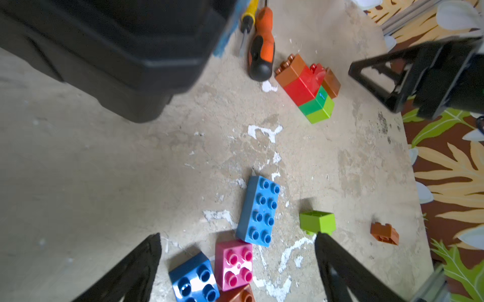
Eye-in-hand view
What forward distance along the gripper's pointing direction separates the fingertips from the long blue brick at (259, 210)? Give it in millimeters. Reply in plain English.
Depth-wise, along the approach, the long blue brick at (259, 210) lies in front of the fingers by 69 mm.
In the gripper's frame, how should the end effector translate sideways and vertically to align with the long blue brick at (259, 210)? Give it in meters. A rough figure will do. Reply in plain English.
Aligning the claw with the long blue brick at (259, 210) in the gripper frame takes 0.02 m right and 0.05 m down.
